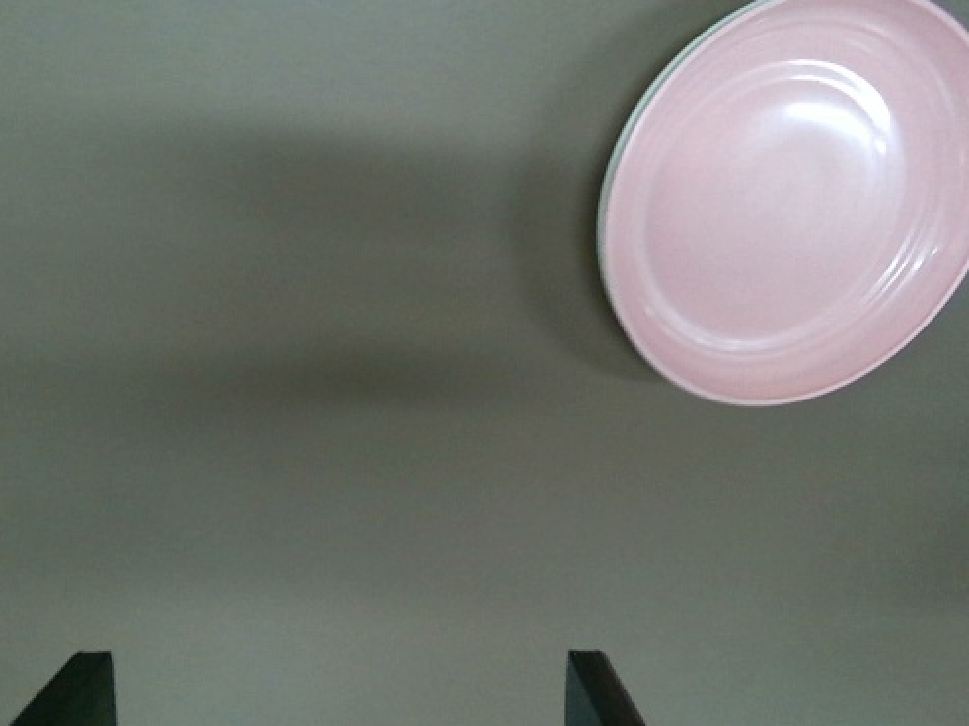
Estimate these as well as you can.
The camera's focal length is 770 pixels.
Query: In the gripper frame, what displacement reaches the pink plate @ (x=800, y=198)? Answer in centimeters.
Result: Move 21.2cm right, 13.3cm up and 22.3cm forward.
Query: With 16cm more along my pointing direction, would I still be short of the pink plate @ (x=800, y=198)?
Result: Yes
